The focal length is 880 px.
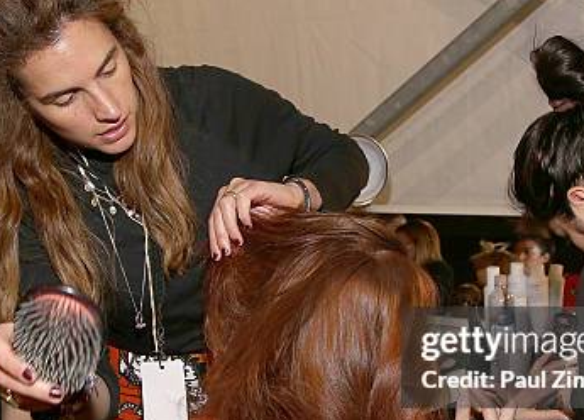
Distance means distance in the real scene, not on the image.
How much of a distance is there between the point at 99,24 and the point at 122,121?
0.14m

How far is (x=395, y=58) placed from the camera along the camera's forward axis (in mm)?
2937

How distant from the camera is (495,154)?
281 cm

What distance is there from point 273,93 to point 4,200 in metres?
0.50

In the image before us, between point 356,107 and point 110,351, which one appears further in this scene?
point 356,107

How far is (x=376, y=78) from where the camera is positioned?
9.81ft

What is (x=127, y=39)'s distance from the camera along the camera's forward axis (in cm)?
138

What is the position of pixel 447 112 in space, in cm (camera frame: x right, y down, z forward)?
(51, -32, 288)

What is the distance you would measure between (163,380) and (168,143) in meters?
0.40

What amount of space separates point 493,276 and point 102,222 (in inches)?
49.5

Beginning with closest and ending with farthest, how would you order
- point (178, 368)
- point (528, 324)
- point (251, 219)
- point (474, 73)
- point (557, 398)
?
point (251, 219) < point (178, 368) < point (557, 398) < point (528, 324) < point (474, 73)

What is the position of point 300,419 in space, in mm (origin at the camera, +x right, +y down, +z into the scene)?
(10, 251, 1052)

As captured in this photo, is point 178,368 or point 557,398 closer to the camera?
point 178,368

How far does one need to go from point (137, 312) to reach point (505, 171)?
5.38ft

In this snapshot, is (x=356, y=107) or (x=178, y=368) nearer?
(x=178, y=368)

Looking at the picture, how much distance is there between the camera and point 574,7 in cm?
259

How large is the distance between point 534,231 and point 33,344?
5.77ft

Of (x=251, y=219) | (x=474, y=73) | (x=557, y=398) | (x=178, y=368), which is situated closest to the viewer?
(x=251, y=219)

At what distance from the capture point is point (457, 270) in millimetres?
2766

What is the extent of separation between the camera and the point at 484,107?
2802 mm

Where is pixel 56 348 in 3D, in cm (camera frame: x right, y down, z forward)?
(-24, 14, 92)

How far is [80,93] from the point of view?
50.1 inches

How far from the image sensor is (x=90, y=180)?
4.78ft
